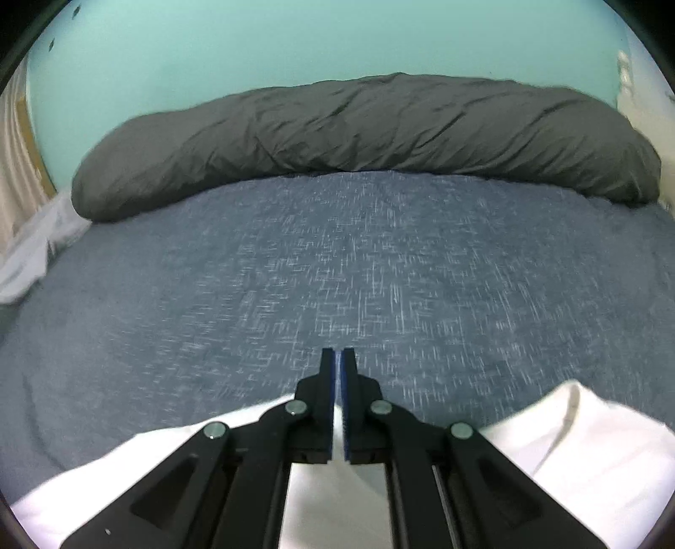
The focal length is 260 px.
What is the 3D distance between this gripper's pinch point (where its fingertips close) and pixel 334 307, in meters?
0.086

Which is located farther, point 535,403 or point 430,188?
point 430,188

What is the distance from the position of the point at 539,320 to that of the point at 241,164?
462 millimetres

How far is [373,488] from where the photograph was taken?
0.362 ft

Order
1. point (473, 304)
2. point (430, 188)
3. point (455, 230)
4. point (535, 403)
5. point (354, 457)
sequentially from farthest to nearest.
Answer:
point (430, 188) > point (455, 230) > point (473, 304) > point (535, 403) > point (354, 457)

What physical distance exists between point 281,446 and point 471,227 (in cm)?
29.6

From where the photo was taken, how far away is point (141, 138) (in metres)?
0.372

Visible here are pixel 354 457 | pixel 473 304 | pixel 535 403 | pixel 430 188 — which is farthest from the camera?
pixel 430 188

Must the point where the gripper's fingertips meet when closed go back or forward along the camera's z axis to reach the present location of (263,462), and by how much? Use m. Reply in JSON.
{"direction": "back", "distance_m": 0.072}

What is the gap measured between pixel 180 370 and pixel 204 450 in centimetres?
15.2

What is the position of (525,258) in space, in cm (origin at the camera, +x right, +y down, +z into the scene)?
(21.2, -3.3, 23.3)

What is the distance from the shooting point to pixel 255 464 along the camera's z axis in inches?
2.21

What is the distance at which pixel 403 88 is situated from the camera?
336 millimetres

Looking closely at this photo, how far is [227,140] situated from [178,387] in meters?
0.378

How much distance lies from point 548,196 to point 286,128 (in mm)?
459

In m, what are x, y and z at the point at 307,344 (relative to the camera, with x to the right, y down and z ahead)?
(-0.021, 0.042, 0.191)

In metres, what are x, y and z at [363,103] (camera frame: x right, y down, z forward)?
(0.044, -0.293, 0.339)

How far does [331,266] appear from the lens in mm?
246

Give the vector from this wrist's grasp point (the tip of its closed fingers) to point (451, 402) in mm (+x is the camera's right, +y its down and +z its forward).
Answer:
(76, 39, 19)

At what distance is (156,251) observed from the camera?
11.90 inches

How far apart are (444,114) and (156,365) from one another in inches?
19.87

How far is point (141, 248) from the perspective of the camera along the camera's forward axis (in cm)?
31.6

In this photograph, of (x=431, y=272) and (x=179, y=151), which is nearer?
(x=431, y=272)

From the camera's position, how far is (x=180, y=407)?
0.514 feet

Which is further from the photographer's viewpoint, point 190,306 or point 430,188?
point 430,188

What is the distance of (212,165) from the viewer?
0.383 m

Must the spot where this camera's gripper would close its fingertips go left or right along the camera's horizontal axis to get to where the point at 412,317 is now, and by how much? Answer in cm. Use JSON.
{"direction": "right", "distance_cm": 5.9}
